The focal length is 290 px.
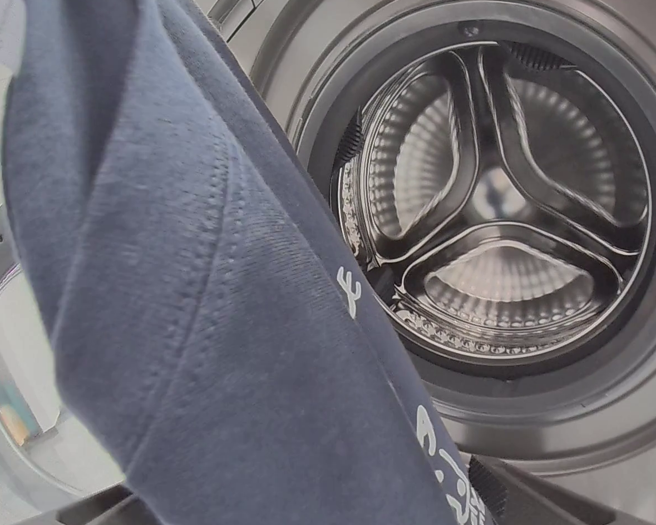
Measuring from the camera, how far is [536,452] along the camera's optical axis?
0.184 m

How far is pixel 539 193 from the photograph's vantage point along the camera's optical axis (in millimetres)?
363

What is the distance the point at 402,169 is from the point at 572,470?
1.621 ft

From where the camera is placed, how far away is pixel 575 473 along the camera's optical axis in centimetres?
15.8

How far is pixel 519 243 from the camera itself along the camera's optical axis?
1.322 ft

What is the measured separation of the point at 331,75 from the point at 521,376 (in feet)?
1.017

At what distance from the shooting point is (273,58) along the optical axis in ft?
0.770

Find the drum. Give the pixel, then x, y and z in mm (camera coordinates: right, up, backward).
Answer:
(506, 211), at (270, 86, -402)

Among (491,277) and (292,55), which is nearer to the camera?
(292,55)

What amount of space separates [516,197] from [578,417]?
32.4 cm

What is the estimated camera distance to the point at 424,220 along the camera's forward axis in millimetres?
497

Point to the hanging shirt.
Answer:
(237,331)

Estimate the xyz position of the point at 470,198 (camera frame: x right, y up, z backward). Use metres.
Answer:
(0.222, 0.106, -0.429)

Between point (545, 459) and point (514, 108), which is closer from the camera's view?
point (545, 459)

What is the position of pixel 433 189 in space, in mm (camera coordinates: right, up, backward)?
(176, 126, -471)

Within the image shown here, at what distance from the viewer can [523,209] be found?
38.5 centimetres

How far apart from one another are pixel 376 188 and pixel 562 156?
315 millimetres

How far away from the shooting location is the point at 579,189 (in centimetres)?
32.9

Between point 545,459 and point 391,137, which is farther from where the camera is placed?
point 391,137
